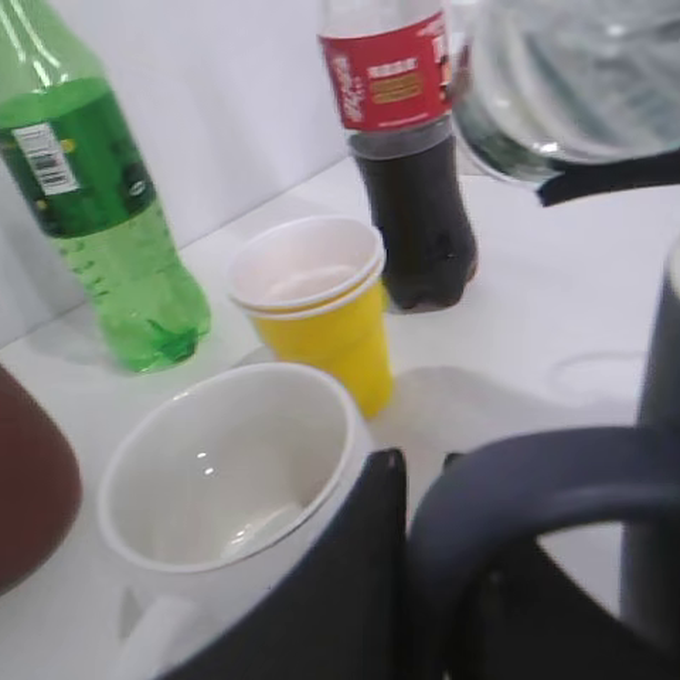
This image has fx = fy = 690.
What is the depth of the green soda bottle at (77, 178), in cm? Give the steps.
Actual size: about 5.9 cm
Edge pixels: (27, 203), (138, 150)
Apparent size = sqrt((138 - 27)^2 + (203 - 150)^2) = 123 px
Depth = focal length * actual size / apparent size = 690 * 5.9 / 123 = 33.1 cm
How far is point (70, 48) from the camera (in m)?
0.334
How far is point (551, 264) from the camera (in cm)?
42.5
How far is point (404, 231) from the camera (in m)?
0.386
